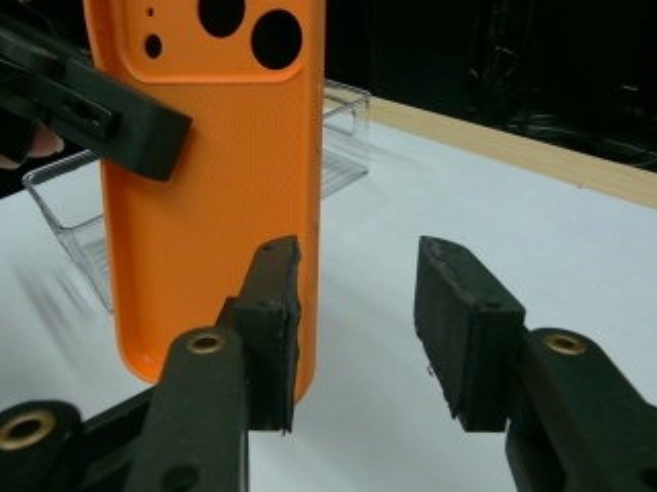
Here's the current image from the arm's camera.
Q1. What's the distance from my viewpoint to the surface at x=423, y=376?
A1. 24.2 cm, roughly.

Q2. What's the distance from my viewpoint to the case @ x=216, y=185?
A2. 14.3 cm, roughly.

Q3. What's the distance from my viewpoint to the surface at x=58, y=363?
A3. 26.6 cm, roughly.

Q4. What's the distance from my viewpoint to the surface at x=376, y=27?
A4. 151.1 cm, roughly.

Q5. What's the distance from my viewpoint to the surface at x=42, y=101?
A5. 12.9 cm, roughly.

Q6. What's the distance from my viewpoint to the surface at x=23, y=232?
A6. 37.8 cm, roughly.

